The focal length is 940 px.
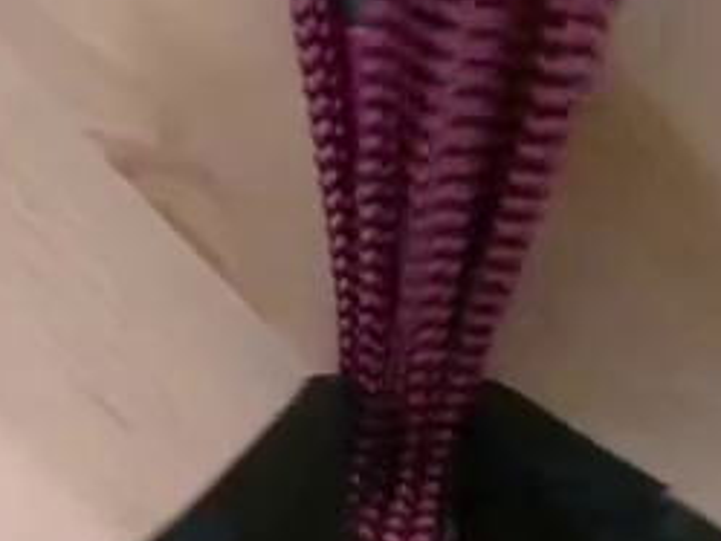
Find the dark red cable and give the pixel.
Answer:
(429, 157)

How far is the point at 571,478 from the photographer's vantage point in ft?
0.258

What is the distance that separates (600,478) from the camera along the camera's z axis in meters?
0.079

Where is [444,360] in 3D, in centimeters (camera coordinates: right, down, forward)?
(0.9, 1.0, 10.2)

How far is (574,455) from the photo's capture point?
0.083 m

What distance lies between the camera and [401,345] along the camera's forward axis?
0.103 metres

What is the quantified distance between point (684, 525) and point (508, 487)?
17 mm

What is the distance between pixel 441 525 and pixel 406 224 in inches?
1.29

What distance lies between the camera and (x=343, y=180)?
0.102 meters

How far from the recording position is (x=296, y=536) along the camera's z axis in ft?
0.228

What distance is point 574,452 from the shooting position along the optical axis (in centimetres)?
8.4

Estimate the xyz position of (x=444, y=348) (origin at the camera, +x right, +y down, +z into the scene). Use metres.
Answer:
(0.009, 0.009, 0.103)

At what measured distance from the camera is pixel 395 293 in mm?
102
